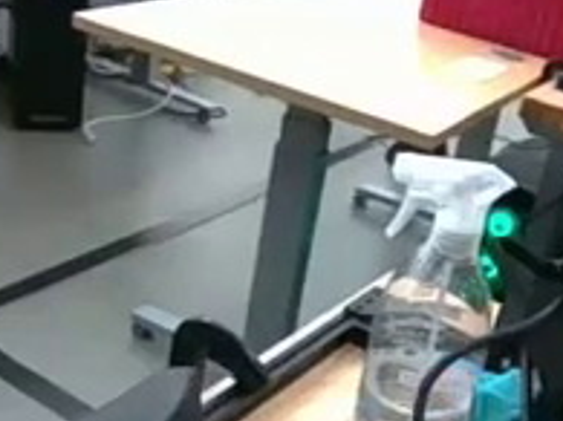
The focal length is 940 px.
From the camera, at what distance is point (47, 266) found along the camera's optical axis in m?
2.698

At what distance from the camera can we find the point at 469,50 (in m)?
2.063

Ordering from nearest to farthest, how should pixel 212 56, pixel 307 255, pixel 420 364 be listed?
pixel 420 364, pixel 212 56, pixel 307 255

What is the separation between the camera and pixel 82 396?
2173 mm

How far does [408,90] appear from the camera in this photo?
1717 mm

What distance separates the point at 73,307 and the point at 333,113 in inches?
47.61

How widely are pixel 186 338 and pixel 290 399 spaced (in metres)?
0.099

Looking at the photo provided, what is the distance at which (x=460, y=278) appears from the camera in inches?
23.92

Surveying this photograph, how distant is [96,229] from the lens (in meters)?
2.943

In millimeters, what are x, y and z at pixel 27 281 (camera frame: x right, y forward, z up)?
(-698, 2617, -198)

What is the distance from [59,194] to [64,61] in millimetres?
644

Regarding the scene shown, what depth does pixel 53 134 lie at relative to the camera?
3.607 m

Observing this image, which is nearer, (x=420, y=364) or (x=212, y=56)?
(x=420, y=364)

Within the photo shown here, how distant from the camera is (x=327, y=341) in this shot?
839 mm

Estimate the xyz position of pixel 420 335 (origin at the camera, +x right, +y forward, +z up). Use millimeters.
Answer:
(93, 621, -84)

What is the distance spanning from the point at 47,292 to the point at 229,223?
2.414 ft

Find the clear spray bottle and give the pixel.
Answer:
[411, 379]
